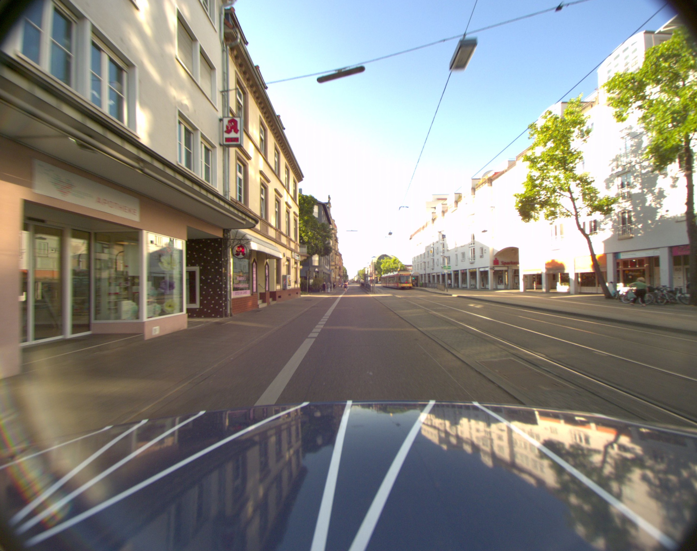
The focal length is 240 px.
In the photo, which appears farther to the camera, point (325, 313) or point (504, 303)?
point (504, 303)

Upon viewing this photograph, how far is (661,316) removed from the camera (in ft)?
36.7

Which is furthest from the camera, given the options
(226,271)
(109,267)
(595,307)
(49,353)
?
(595,307)

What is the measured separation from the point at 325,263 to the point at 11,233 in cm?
4289

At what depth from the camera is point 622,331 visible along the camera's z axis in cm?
807

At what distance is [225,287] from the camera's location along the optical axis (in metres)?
9.78

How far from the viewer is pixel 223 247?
970 cm

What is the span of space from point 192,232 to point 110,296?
2.73 meters

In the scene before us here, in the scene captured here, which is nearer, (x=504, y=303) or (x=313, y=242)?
(x=504, y=303)

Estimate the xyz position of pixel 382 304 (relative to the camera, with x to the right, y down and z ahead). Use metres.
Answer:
(2.31, 1.85, 17.21)

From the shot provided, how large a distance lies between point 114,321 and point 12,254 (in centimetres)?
326

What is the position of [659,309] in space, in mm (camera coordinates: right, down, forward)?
(17016, 1722, 13447)

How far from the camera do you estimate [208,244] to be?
942cm

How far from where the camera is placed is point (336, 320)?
10.4 m

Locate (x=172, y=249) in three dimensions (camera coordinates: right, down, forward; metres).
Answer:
(-5.23, -0.85, 7.24)

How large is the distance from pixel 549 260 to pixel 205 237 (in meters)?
30.8

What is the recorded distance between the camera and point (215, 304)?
960 centimetres

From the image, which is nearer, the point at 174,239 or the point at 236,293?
the point at 174,239

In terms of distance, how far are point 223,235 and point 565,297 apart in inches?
1095

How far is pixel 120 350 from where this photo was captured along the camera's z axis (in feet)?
17.5

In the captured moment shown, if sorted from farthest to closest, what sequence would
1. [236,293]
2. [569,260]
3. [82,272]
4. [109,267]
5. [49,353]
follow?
[569,260] → [236,293] → [109,267] → [82,272] → [49,353]

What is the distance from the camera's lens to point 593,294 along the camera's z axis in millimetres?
23996

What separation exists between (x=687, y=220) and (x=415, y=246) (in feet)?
215
